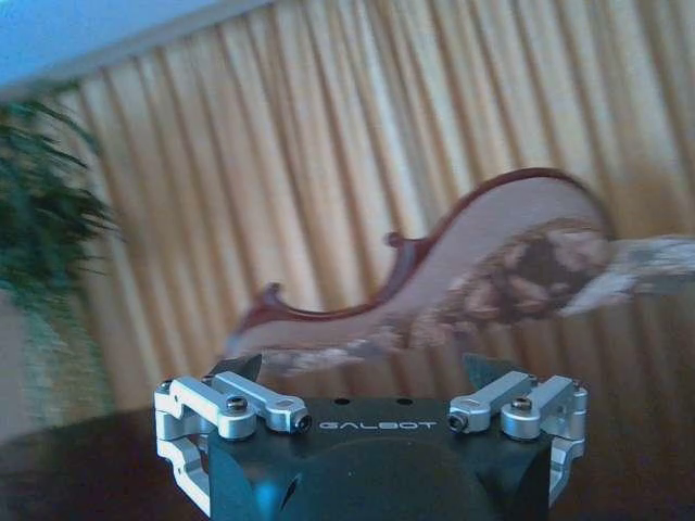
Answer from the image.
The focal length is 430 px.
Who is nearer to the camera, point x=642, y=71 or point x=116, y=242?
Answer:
point x=642, y=71
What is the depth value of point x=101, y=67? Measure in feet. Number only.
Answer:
8.1
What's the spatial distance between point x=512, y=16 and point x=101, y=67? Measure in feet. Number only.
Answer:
7.5
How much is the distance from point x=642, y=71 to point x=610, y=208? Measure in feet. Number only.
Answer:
2.2
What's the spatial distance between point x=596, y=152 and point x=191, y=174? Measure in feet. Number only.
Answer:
7.1
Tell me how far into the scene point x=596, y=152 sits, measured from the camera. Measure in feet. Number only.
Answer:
6.9
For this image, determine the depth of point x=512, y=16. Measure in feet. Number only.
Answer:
7.0
